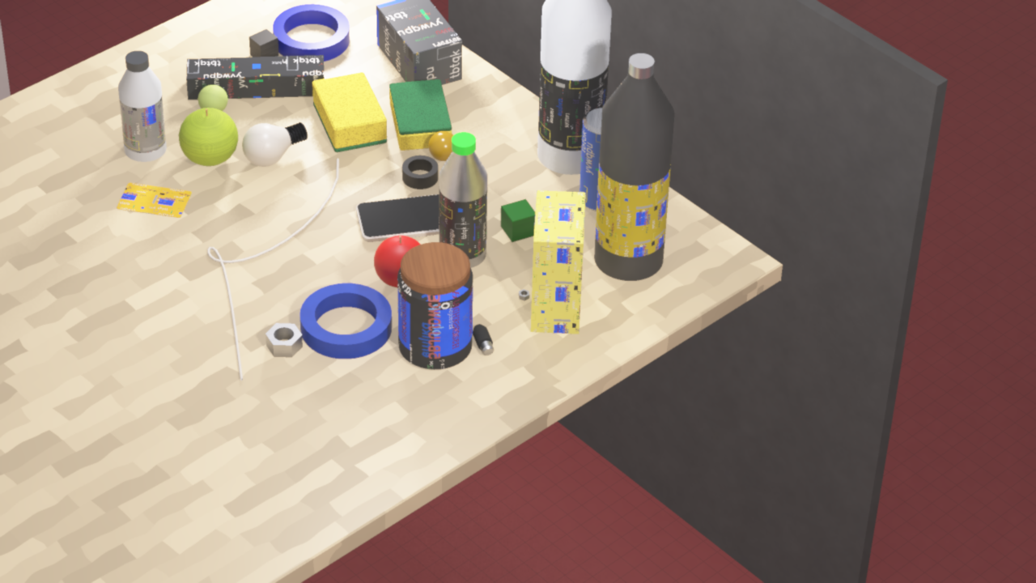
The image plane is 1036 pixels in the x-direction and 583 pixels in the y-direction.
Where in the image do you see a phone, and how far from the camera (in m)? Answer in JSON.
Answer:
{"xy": [399, 218], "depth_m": 3.361}

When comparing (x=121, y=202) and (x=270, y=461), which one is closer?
(x=270, y=461)

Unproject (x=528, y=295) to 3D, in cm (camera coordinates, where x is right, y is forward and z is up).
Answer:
(1.3, 325.8, -0.6)

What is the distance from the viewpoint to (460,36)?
13.537ft

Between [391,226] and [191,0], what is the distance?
2.086 meters

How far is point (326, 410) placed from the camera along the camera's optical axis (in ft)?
10.199

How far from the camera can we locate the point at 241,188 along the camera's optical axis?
341.2 centimetres

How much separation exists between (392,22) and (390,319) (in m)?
0.555

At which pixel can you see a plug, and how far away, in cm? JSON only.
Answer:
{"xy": [483, 339], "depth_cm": 317.9}

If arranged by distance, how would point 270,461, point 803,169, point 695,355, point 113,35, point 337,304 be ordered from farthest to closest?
point 113,35, point 695,355, point 803,169, point 337,304, point 270,461

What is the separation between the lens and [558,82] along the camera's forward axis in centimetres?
335.3

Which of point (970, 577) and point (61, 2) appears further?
point (61, 2)

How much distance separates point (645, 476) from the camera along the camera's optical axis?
14.088 feet

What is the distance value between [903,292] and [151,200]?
3.360 ft

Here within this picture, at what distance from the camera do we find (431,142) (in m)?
3.442

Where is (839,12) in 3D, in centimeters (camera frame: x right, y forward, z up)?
(65.4, 532.6, 56.6)

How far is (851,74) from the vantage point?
3459 mm

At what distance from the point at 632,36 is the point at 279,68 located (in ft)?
1.795

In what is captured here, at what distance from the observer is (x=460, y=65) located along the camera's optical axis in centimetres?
357.7
